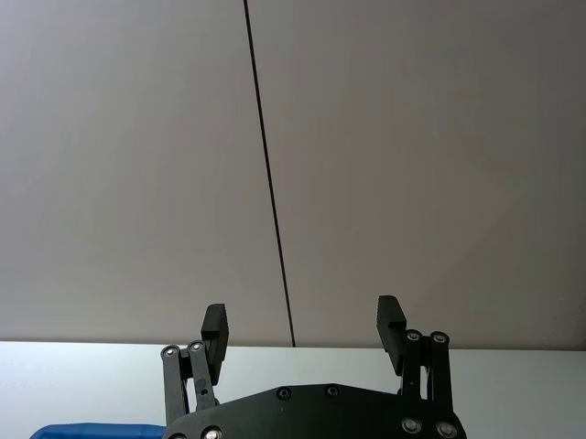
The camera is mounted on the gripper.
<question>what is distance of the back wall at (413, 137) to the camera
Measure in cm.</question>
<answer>44.8 cm</answer>
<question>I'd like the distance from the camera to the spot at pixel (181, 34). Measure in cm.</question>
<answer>45.7 cm</answer>
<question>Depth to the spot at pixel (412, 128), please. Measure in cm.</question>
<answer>44.4 cm</answer>
